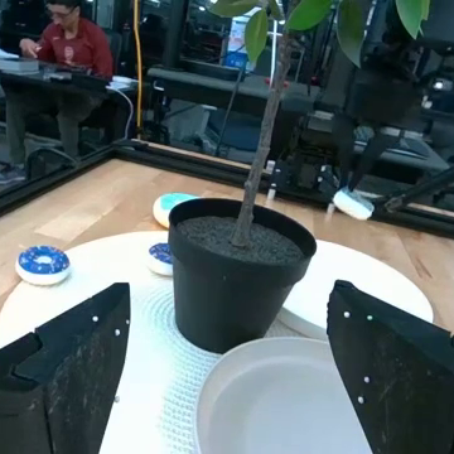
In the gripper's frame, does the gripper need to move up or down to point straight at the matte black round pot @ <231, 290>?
down
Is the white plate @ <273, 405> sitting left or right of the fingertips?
right
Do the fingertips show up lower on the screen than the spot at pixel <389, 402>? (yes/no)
no
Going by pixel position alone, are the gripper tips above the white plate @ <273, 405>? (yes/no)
yes
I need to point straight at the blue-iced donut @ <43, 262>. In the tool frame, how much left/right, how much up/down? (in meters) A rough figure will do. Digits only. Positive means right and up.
[-0.15, -0.10]
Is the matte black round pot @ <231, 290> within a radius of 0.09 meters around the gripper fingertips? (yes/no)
no
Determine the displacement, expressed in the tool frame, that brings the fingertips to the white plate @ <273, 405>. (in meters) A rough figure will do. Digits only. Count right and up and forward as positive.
[0.05, -0.16, 0.14]
